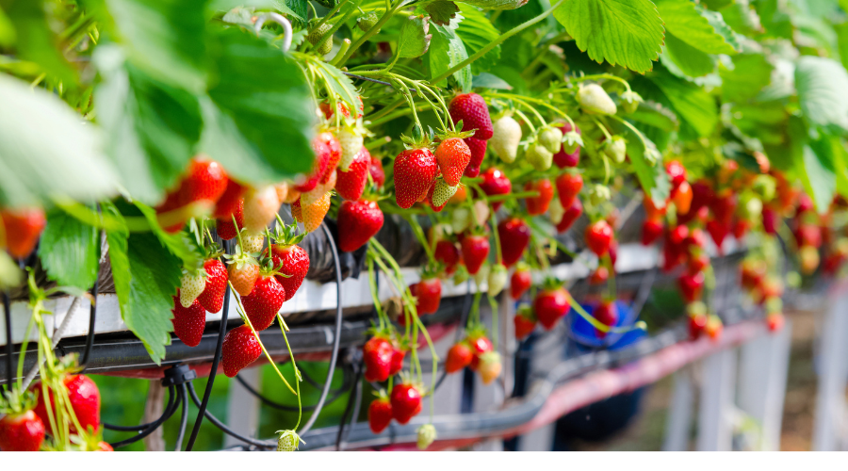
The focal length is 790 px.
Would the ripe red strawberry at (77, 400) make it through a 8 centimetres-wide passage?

yes

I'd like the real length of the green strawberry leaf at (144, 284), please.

8.9 centimetres

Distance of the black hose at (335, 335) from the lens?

61.6 centimetres

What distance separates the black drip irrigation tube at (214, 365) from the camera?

52.2 centimetres

